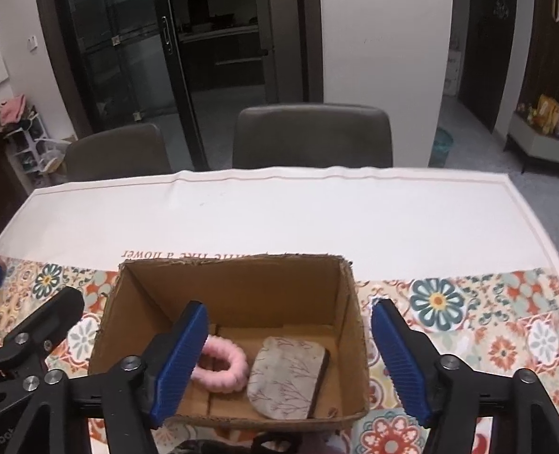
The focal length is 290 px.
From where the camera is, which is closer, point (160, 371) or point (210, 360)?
point (160, 371)

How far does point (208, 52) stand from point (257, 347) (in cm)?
345.6

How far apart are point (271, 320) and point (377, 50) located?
1.25m

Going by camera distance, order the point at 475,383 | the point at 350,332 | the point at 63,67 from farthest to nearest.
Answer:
the point at 63,67
the point at 350,332
the point at 475,383

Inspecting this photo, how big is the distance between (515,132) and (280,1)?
82.27 inches

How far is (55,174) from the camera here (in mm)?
1469

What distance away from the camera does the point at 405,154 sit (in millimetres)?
1456

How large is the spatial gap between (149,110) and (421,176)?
1594 mm

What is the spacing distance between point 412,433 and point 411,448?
0.02 metres

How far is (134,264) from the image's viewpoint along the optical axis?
28.2 cm

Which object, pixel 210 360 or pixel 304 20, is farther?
pixel 304 20

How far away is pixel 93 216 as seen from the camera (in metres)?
0.60

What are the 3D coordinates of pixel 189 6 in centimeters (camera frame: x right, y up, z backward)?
(-114.3, 273.8, -272.5)

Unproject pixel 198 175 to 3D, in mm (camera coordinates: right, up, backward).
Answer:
(-190, 121, -661)

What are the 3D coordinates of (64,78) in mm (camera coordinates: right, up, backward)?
(-1353, 921, -1272)

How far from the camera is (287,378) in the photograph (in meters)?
0.30

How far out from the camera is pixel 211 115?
8.888 ft

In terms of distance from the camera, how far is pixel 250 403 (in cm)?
29.9

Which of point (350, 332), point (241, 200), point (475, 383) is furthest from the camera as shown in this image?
point (241, 200)

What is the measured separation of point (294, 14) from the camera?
114.0 cm

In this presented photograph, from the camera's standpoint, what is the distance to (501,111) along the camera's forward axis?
196.9 centimetres

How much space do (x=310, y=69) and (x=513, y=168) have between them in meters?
1.90
